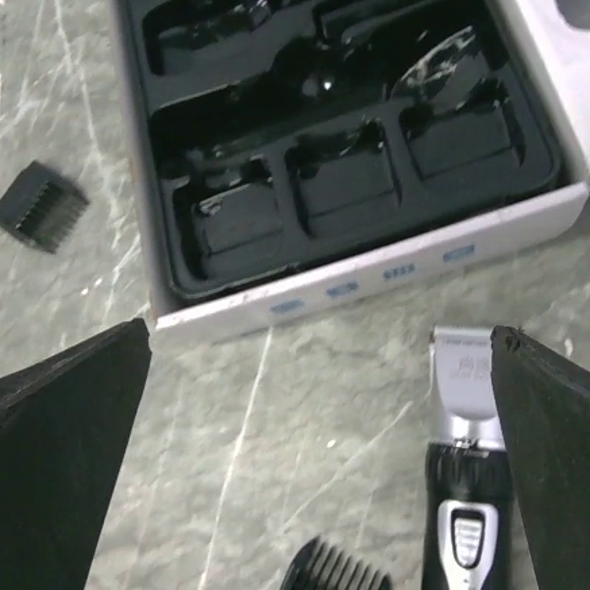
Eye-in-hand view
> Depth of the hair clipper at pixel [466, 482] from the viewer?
0.246 m.
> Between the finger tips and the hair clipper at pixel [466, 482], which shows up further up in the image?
The finger tips.
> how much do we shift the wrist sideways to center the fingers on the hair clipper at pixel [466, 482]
Right 0.060 m.
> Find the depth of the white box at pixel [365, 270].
0.271 m.
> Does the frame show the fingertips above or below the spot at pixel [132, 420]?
Above.
